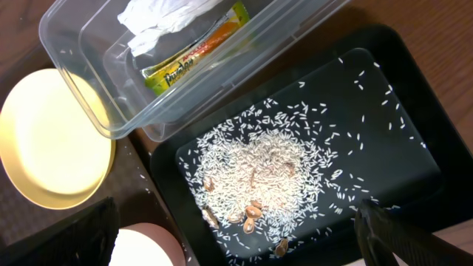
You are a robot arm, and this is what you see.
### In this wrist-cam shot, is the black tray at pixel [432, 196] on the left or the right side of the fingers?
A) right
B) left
A

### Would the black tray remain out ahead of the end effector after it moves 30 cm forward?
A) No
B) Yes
A

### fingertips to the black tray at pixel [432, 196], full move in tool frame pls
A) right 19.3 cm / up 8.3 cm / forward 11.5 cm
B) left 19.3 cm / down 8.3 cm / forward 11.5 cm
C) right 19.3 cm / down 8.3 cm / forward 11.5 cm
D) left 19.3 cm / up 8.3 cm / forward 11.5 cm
C

